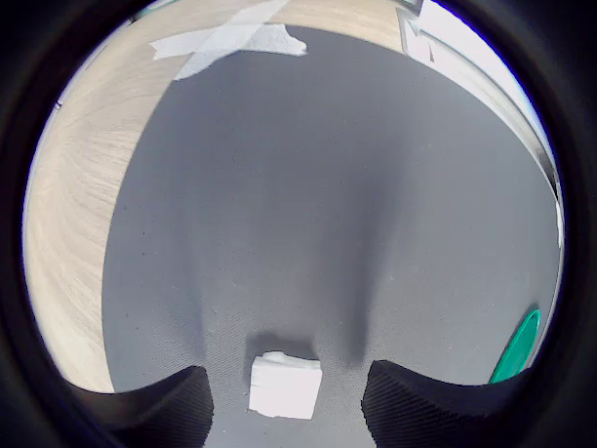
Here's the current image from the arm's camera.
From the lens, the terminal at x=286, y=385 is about 79 mm away.
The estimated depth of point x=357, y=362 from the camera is 89 mm.
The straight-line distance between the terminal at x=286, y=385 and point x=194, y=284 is 49 mm.
